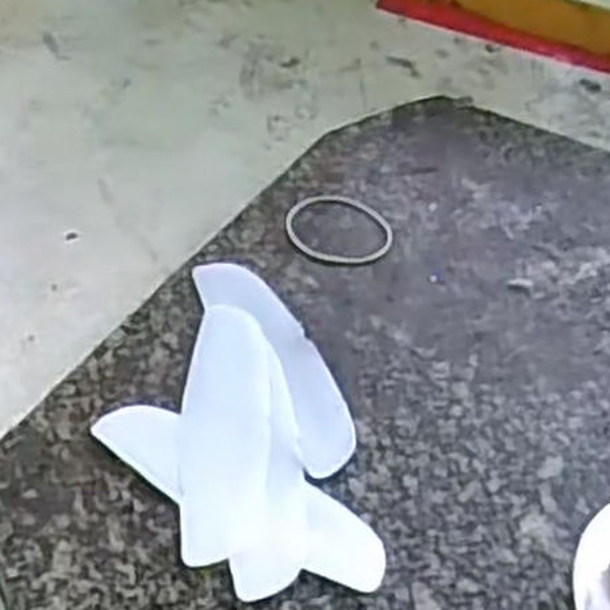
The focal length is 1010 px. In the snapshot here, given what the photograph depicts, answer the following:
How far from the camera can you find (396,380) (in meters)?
0.449

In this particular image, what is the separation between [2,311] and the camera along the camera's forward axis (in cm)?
51.2

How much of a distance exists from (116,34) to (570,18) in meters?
0.304

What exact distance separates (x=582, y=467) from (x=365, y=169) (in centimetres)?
20.9

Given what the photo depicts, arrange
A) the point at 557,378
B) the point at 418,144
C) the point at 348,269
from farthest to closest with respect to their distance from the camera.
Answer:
1. the point at 418,144
2. the point at 348,269
3. the point at 557,378

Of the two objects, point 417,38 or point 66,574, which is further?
point 417,38

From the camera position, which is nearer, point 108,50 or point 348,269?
point 348,269

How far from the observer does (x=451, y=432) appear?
430mm

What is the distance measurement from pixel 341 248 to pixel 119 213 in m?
0.136

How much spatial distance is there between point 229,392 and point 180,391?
22 mm

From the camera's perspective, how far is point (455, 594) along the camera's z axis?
0.378m

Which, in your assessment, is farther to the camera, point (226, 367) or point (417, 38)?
point (417, 38)

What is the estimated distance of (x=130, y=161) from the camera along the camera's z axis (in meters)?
0.593

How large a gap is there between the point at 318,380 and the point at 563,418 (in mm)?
107

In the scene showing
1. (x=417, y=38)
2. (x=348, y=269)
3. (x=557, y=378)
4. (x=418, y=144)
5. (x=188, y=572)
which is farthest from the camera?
(x=417, y=38)

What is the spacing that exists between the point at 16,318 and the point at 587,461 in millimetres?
284

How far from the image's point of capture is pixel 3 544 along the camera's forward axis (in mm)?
398

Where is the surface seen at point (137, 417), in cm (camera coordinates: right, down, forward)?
(-7.3, 4.9, 43.7)

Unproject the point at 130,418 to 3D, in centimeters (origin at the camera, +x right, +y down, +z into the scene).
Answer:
(-7.5, 4.9, 43.6)

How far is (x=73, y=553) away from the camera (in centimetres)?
39.4

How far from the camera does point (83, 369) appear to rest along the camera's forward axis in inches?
18.08

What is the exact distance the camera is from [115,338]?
0.472 meters

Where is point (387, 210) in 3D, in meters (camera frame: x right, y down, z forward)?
(0.043, -0.049, 0.526)
